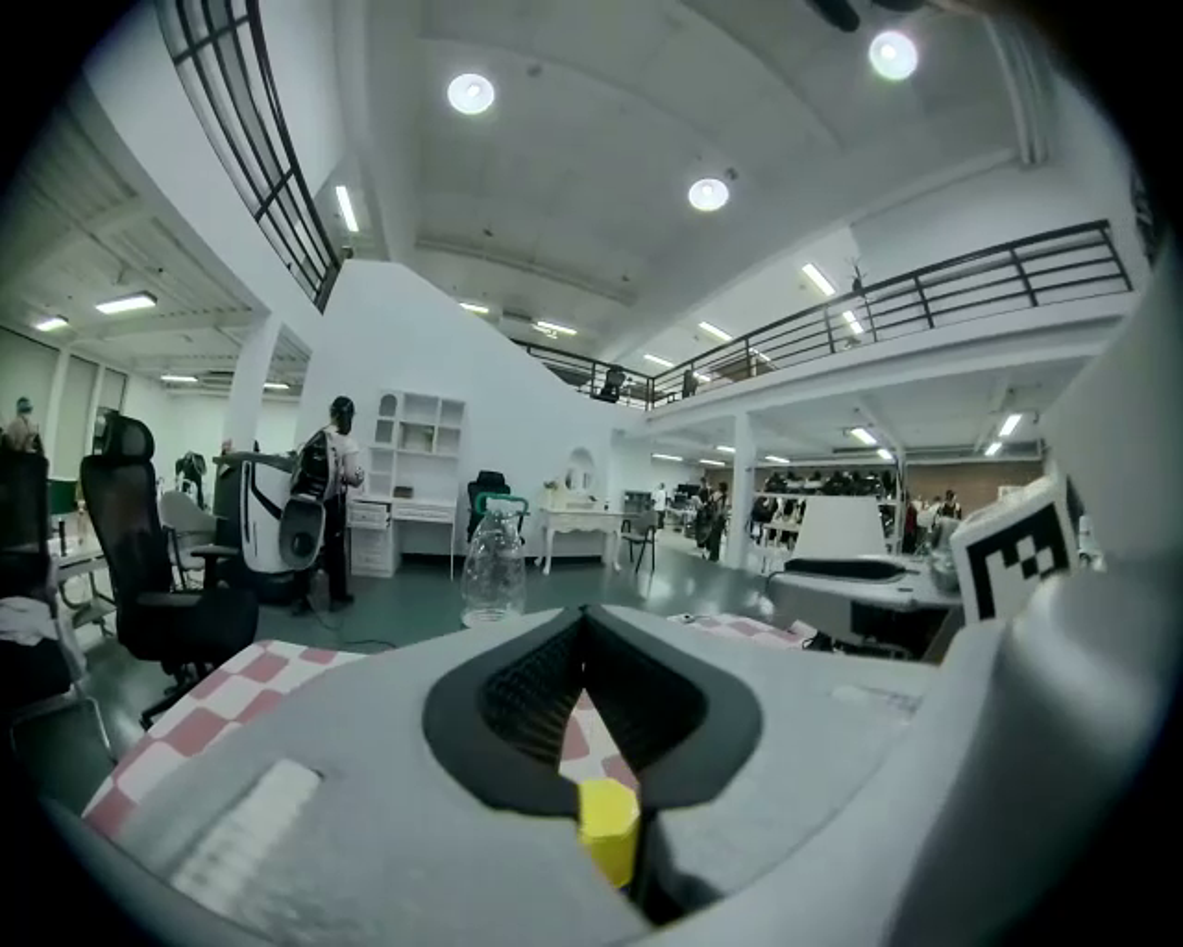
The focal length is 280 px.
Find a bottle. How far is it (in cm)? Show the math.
Pixel: (494, 563)
Endpoints: (466, 562), (524, 562)
Size in the image = 524 - 466 = 58 px
Real size ≈ 7.3 cm
Distance = focal length × real size / size in the image = 280 × 7.3 / 58 = 35.2 cm
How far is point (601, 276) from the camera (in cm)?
575.9
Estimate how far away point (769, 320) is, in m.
5.610
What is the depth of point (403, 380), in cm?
277.3
